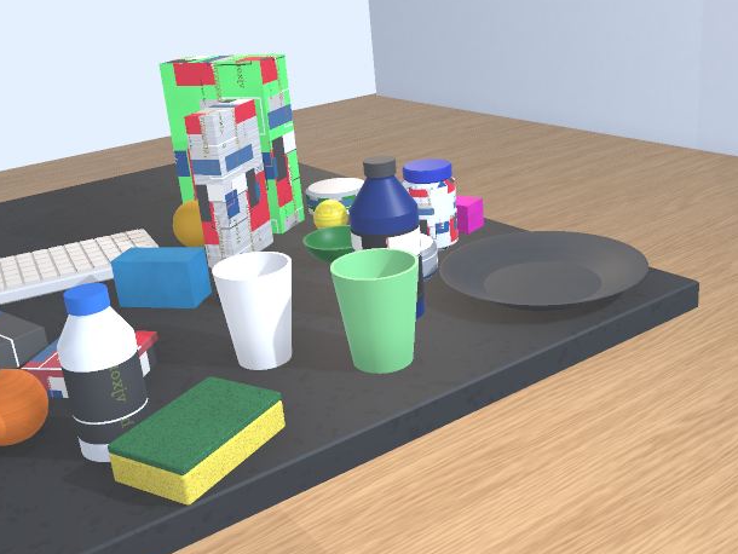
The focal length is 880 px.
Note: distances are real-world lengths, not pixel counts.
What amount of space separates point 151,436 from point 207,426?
0.039 m

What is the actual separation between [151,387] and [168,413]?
11.3cm

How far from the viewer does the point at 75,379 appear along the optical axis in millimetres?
624

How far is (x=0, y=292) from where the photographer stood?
0.965 m

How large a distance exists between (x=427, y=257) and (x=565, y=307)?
16.1 centimetres

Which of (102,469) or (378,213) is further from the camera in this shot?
(378,213)

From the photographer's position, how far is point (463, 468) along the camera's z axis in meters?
1.848

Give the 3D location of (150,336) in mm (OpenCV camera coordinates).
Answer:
(-194, 53, 782)

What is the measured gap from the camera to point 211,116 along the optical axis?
0.940 metres

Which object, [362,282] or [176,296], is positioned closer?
[362,282]

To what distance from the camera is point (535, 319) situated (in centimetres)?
80.8

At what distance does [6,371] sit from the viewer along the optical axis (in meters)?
0.675

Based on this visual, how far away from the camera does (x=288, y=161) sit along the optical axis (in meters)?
1.111

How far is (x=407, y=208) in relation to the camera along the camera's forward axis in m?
0.796

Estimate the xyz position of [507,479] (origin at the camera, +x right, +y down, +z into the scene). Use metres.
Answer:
(0.284, 0.416, 1.798)

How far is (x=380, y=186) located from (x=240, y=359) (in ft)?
0.653

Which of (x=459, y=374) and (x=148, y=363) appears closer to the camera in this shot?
(x=459, y=374)
